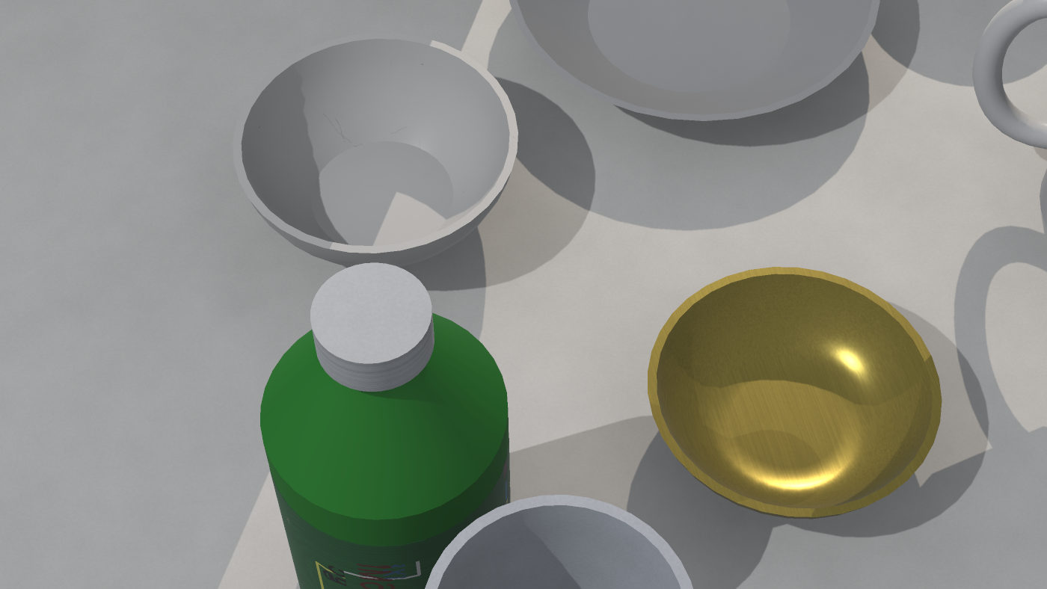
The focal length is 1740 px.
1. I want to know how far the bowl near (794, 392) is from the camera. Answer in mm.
588
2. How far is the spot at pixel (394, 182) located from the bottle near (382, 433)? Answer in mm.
215
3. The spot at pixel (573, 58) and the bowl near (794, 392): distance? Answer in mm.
159
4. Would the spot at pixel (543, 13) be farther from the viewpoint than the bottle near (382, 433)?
Yes
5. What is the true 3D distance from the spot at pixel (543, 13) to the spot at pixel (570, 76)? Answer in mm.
42
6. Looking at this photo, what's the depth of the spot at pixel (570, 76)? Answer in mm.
642
